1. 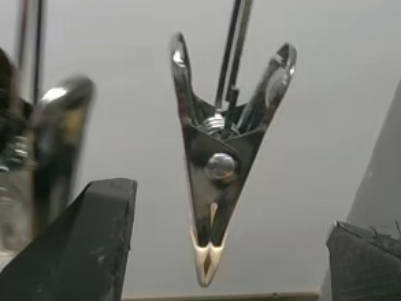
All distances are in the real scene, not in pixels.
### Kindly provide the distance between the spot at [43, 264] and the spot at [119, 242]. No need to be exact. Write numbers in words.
One centimetre

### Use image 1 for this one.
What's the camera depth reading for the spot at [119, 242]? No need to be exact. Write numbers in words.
Eight centimetres

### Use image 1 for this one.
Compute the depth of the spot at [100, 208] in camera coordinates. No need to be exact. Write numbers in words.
Nine centimetres

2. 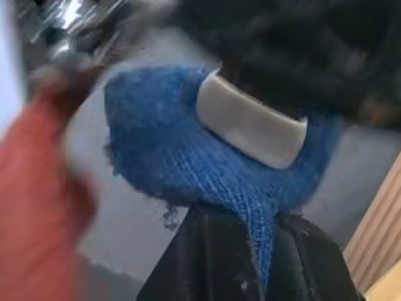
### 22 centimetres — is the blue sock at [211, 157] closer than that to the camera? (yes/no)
Yes

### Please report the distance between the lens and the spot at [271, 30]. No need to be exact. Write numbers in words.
Eight centimetres

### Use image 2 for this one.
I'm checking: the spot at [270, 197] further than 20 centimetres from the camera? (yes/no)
No

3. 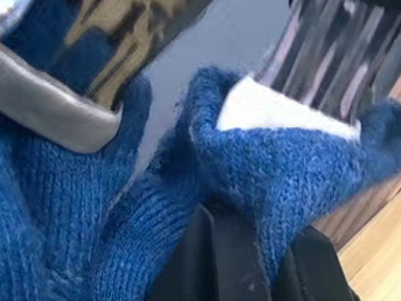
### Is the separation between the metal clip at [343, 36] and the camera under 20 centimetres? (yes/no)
Yes

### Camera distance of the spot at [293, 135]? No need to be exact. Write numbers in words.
Eight centimetres

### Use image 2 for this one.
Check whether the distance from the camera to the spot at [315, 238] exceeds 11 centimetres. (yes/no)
No

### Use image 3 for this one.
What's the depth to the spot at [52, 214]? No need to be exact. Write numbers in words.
Seven centimetres

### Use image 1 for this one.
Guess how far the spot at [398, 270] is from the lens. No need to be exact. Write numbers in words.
Eight centimetres

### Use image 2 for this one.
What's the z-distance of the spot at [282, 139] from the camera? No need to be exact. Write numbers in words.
Ten centimetres

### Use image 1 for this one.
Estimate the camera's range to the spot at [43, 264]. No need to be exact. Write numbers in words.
Seven centimetres

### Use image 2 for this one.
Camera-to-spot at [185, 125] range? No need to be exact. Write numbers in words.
Ten centimetres

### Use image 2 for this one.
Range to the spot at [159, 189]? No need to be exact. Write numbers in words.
Nine centimetres

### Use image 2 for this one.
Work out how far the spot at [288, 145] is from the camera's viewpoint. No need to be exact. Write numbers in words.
Ten centimetres

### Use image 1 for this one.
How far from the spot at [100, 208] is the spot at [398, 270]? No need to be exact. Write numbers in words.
Five centimetres

